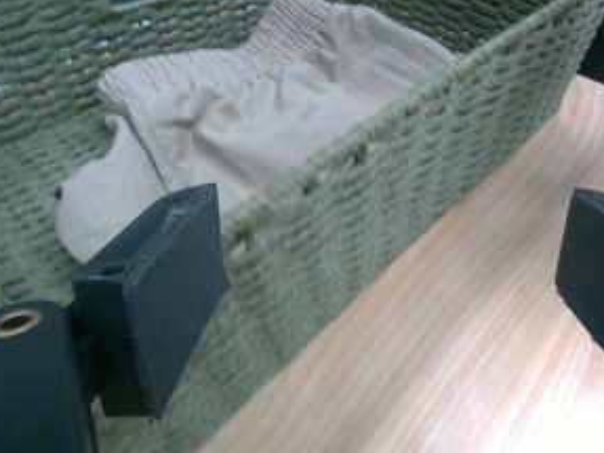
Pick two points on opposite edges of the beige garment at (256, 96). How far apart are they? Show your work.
True size ≈ 25.0 cm
Endpoints: (63, 190), (400, 27)
Size in the image = √((400 − 63)² + (190 − 27)²) = 374 px
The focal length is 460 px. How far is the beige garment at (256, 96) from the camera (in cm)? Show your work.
Distance from the camera = focal length × true size / size in the image = 460 × 25.0 / 374 = 30.7 cm
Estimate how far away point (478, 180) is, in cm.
30.5
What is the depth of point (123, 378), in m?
0.067
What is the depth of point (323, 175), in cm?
15.4
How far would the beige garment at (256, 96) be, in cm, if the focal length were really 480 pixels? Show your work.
Distance from the camera = focal length × true size / size in the image = 480 × 25.0 / 374 = 32.1 cm
